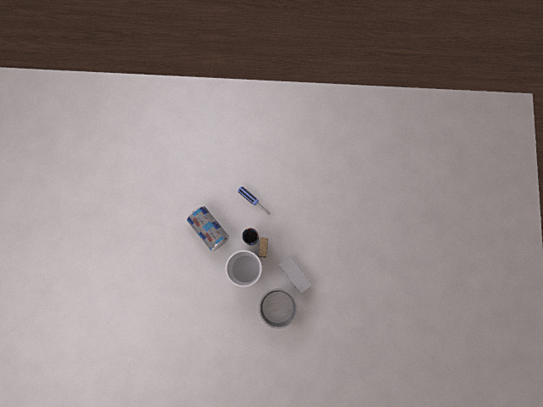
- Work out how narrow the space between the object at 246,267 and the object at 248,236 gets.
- 2.1 centimeters
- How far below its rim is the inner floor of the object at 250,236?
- 6.1 centimeters
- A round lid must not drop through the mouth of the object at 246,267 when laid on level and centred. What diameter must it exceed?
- 8.9 centimeters
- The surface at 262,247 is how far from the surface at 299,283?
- 15.3 centimeters
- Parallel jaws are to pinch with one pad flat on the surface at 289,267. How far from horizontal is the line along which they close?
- 89 deg
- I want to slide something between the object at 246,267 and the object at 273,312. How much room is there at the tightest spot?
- 4.2 centimeters
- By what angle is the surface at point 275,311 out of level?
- 0 deg
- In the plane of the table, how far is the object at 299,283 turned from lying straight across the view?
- 52 deg
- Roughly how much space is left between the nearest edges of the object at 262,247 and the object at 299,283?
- 4.1 centimeters
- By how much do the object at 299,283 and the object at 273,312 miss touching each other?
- 2.3 centimeters
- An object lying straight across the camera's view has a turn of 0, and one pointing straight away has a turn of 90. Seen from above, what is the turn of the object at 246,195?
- 41 deg
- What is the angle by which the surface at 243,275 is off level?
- 0 deg
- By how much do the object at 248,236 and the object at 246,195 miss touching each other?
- 6.3 centimeters
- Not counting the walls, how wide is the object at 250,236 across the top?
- 4.0 centimeters
